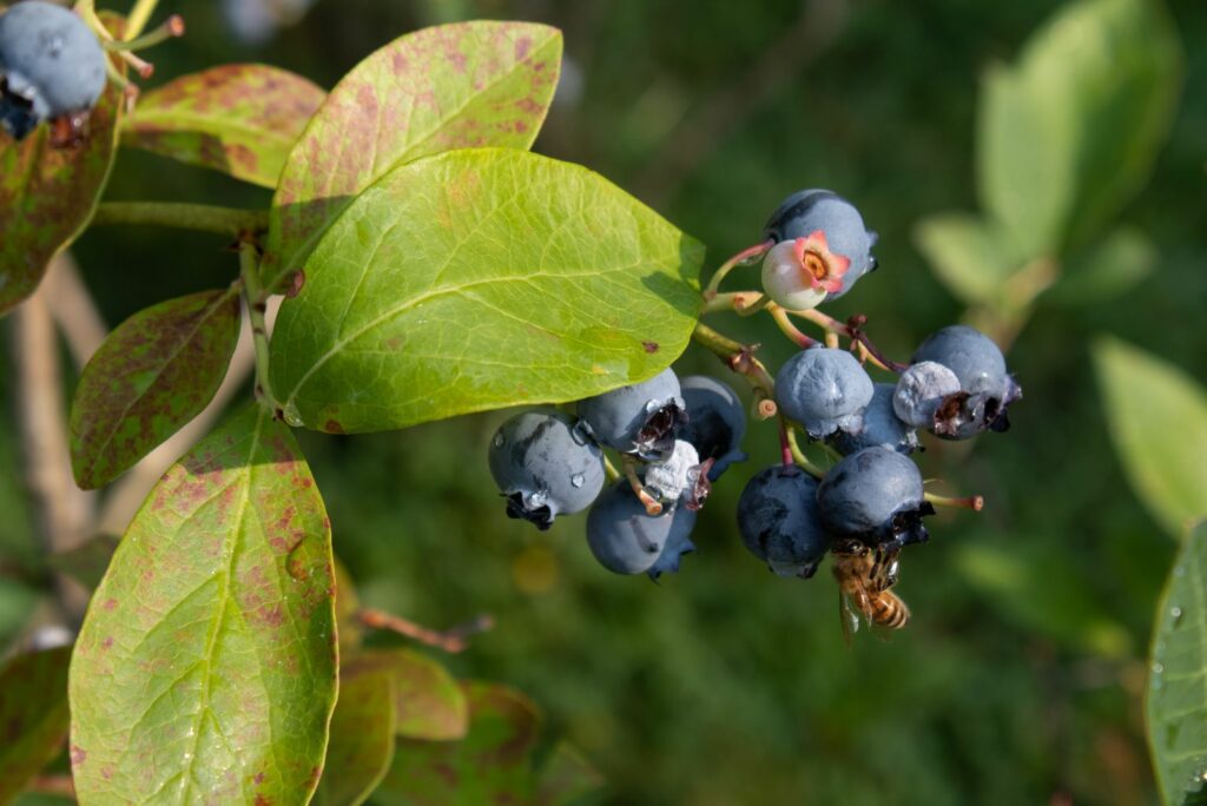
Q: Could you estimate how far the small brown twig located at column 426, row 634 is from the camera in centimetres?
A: Roughly 31.5 centimeters from the viewpoint.
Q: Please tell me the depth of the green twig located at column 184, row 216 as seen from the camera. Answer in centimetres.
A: I'd say 24.7 centimeters.
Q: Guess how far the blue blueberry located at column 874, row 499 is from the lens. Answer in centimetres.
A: It's 22.6 centimeters away.
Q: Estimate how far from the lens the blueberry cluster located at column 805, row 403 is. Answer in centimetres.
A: The camera is 22.9 centimeters from the blueberry cluster located at column 805, row 403.
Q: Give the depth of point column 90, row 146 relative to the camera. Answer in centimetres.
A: It's roughly 24.7 centimeters from the lens.
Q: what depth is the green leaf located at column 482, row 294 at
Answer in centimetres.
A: Roughly 21.9 centimeters from the viewpoint.
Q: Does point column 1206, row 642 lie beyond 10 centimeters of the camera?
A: yes
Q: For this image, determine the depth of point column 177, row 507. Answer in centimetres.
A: Approximately 22.8 centimeters.
